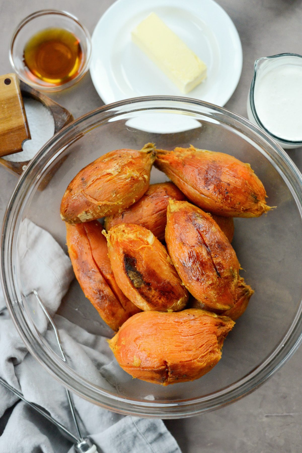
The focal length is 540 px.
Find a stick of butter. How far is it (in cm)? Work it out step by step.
Pixel: (169, 53)
Endpoints: (140, 22), (198, 83)
Size in the image = sqrt((198 - 140)**2 + (83 - 22)**2) = 84 px
True size ~ 10.9 cm
Distance from the camera = focal length * true size / size in the image = 540 * 10.9 / 84 = 70.1 cm
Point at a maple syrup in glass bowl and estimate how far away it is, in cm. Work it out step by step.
Pixel: (50, 50)
Endpoints: (9, 60), (90, 40)
Size in the image = sqrt((90 - 9)**2 + (60 - 40)**2) = 83 px
True size ~ 11.4 cm
Distance from the camera = focal length * true size / size in the image = 540 * 11.4 / 83 = 74.2 cm
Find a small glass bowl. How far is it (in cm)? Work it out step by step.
Pixel: (40, 26)
Endpoints: (15, 71), (78, 19)
Size in the image = sqrt((78 - 15)**2 + (71 - 19)**2) = 82 px
True size ~ 11.0 cm
Distance from the camera = focal length * true size / size in the image = 540 * 11.0 / 82 = 72.4 cm
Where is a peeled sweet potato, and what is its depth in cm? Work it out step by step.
Pixel: (170, 345)
Endpoints: (113, 353), (231, 329)
Size in the image = sqrt((231 - 113)**2 + (353 - 329)**2) = 120 px
True size ~ 12.3 cm
Distance from the camera = focal length * true size / size in the image = 540 * 12.3 / 120 = 55.4 cm
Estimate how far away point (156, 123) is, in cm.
67.3
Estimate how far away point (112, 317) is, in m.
0.596
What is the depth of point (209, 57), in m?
0.730
